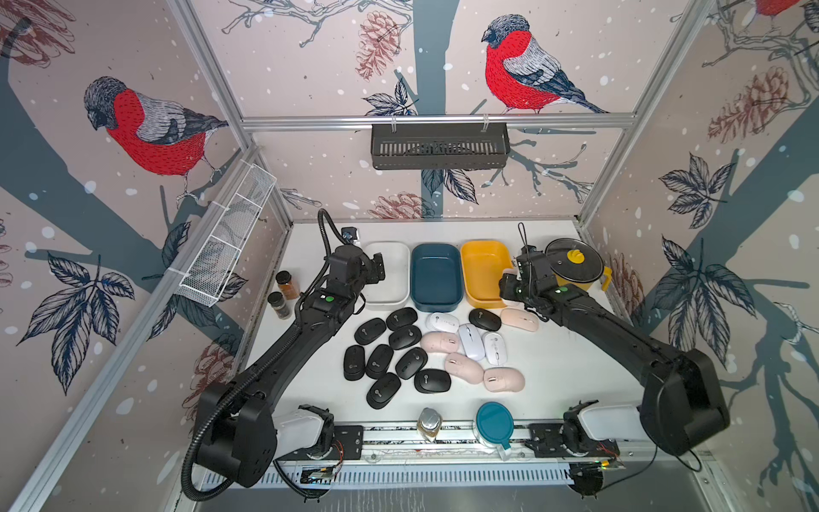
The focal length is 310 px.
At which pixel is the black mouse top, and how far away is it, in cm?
(402, 318), 94.0 cm
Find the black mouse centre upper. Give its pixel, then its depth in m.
(406, 336), 0.896 m
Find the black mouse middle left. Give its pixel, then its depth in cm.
(380, 356), 87.0 cm
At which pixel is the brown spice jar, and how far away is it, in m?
(288, 290), 0.968 m
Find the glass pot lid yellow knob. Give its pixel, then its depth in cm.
(576, 260), 92.5 cm
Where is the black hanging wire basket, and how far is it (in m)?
(426, 146), 1.065 m
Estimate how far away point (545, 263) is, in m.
0.672
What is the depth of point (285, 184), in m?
1.150
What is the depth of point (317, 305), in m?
0.585
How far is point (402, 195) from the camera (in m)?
1.196
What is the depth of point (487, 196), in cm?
120.2
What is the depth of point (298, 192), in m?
1.182
